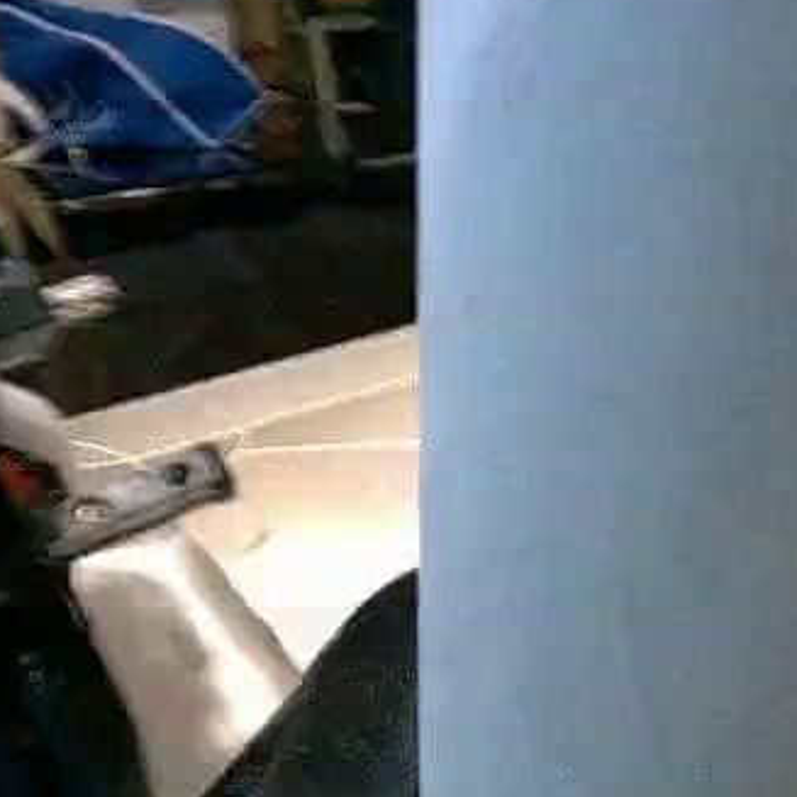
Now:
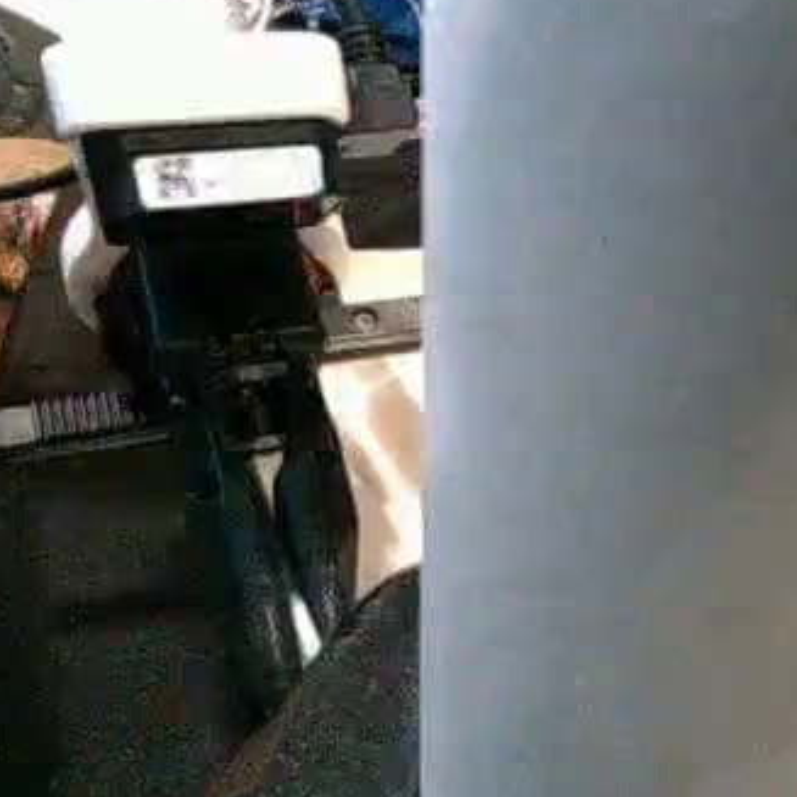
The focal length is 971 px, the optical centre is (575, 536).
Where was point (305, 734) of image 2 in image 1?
on the gripper
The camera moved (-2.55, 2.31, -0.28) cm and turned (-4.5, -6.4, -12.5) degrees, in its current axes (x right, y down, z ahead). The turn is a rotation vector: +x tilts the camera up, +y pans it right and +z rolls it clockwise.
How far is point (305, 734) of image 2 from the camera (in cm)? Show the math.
Same point in image 1: it moves with the camera, so can't triangulate
Depth by eye ~ 7.1 cm
